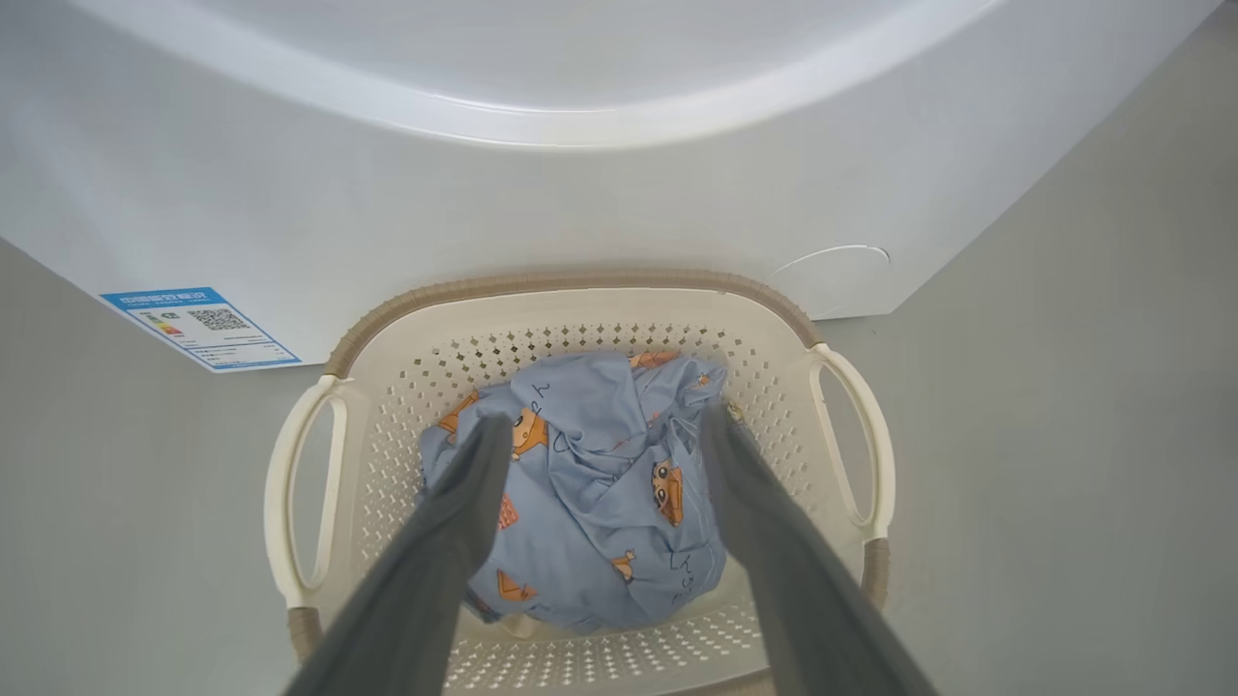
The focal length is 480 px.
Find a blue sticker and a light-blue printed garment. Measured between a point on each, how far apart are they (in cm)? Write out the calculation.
Blue sticker: at (187, 315), depth ≈ 28.5 cm
Light-blue printed garment: at (607, 554), depth ≈ 28.0 cm
Difference in the image plane ≈ 29.4 cm
Depth difference = 28.5 - 28.0 = 0.5 cm
Total distance = sqrt(difference in the image plane^2 + depth difference^2) = sqrt(29.4^2 + 0.5^2) = 29.4 cm
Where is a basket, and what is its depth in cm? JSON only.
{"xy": [449, 339], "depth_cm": 30.2}
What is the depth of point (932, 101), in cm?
21.9
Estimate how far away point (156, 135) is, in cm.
17.7
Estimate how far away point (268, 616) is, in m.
0.314
